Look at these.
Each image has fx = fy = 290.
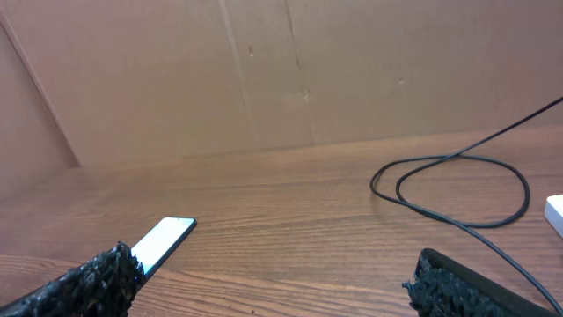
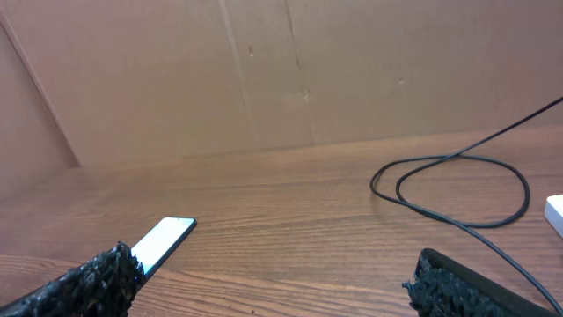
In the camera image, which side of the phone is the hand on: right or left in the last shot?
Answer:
right
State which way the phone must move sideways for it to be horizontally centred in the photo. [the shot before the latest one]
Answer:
right
